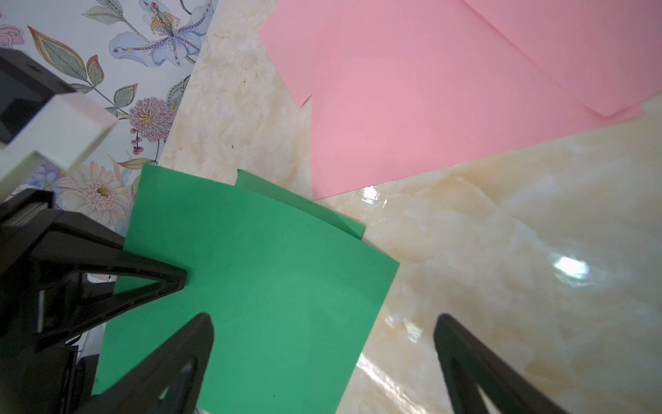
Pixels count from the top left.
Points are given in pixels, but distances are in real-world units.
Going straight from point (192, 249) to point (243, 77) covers 10.7 in.
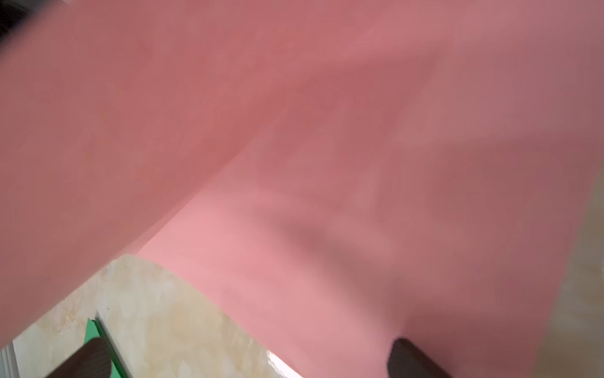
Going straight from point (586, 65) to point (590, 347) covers 2.5 in.
